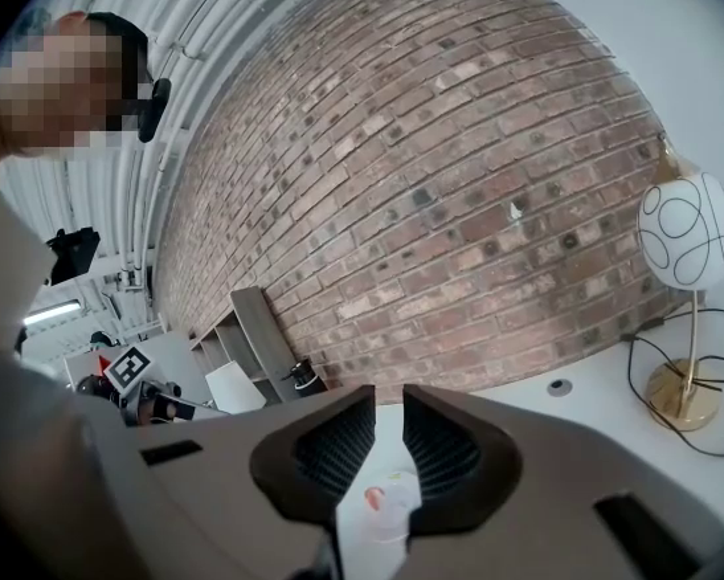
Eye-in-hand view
Need to know the nearer one: the spot at (x=396, y=469) or the spot at (x=307, y=416).

The spot at (x=307, y=416)

Which one is less deep in the scene, the spot at (x=233, y=371) or the spot at (x=225, y=359)?

The spot at (x=233, y=371)

From where this photo was taken, how far away is the spot at (x=547, y=199)?

297 mm

The spot at (x=339, y=415) and the spot at (x=205, y=227): which one is nearer to the camera?

The spot at (x=339, y=415)

Measure the straight-line distance from the spot at (x=233, y=371) to the spot at (x=205, y=227).

884 mm

